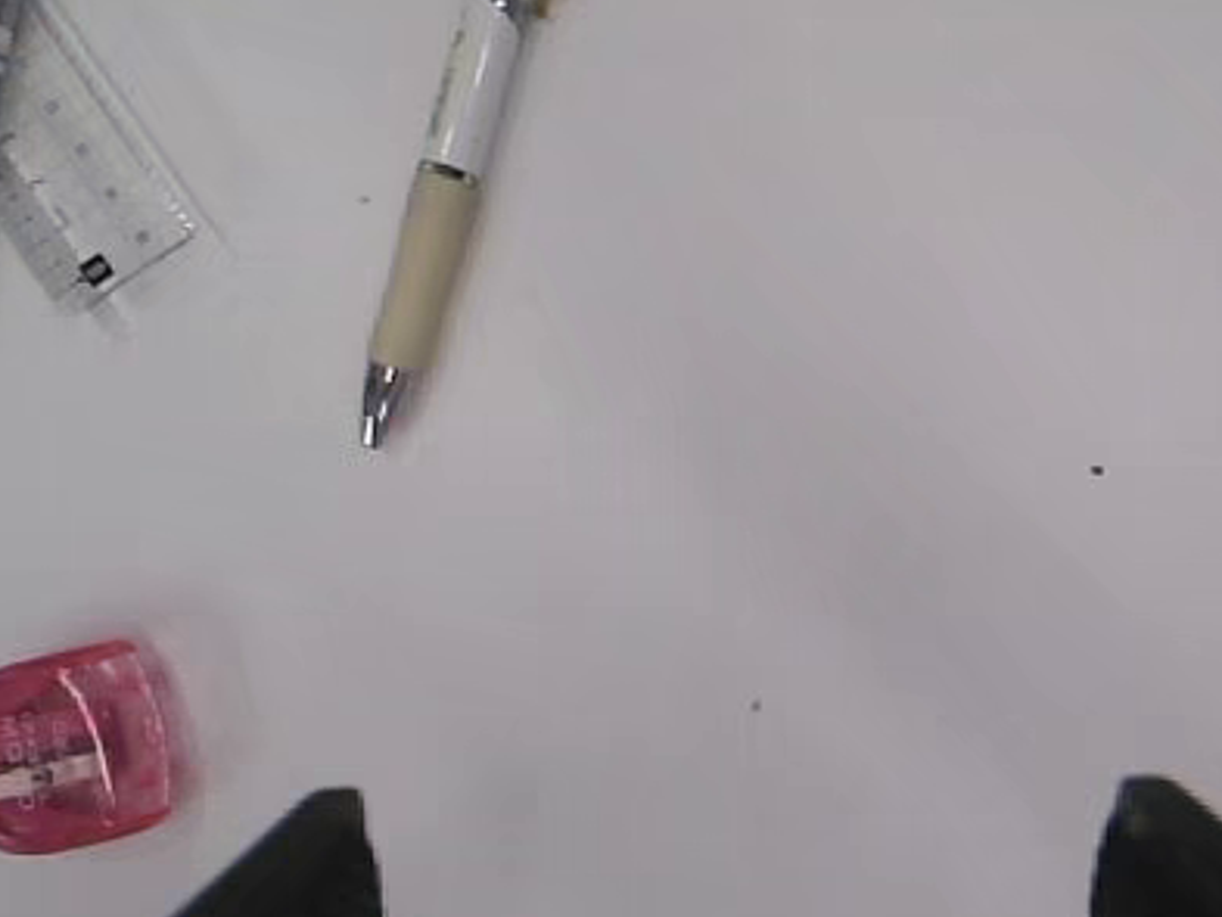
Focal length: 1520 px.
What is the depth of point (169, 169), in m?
0.298
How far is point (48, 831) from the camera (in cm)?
28.2
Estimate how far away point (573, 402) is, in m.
0.297
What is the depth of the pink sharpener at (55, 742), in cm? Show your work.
True span: about 3.6 cm
Edges: (35, 660), (82, 847)
Span in pixels = sqrt((82 - 35)^2 + (847 - 660)^2) = 193 px
Distance from the camera = focal length * true span / span in pixels = 1520 * 3.6 / 193 = 28.4 cm
